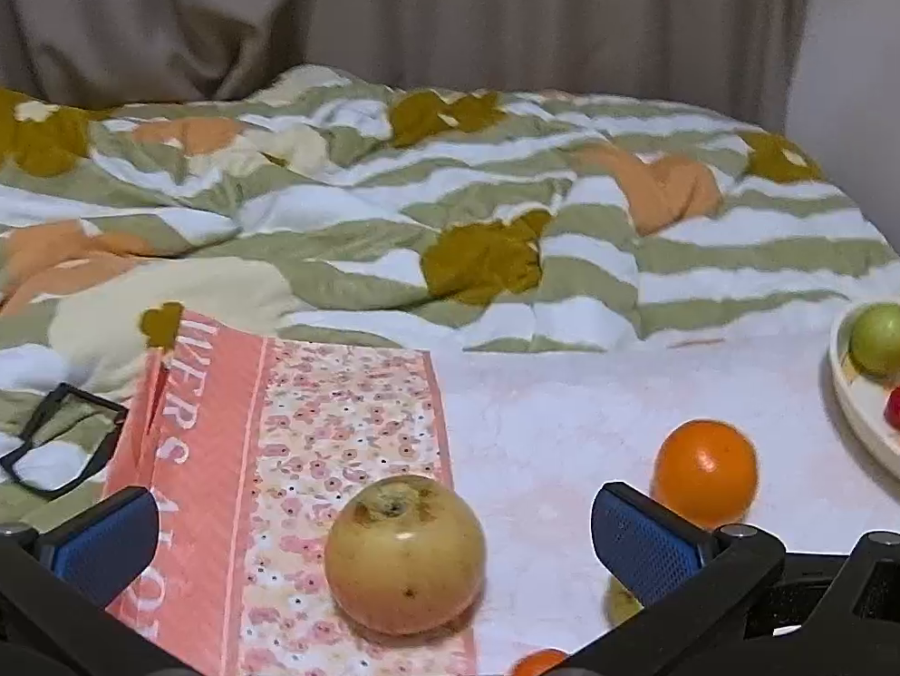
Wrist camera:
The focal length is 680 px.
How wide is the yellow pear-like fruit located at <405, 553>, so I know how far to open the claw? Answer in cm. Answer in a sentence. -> The real-world width of the yellow pear-like fruit located at <405, 553> is close to 7.0 cm.
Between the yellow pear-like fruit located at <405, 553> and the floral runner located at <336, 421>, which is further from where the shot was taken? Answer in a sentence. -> Of the floral runner located at <336, 421> and the yellow pear-like fruit located at <405, 553>, the one with the larger depth is the floral runner.
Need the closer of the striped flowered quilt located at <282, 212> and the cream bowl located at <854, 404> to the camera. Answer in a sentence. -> When the striped flowered quilt located at <282, 212> and the cream bowl located at <854, 404> are compared by distance to the camera, the closer is the cream bowl.
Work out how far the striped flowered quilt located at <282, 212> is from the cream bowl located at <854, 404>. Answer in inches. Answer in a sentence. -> The striped flowered quilt located at <282, 212> and the cream bowl located at <854, 404> are 29.3 in apart.
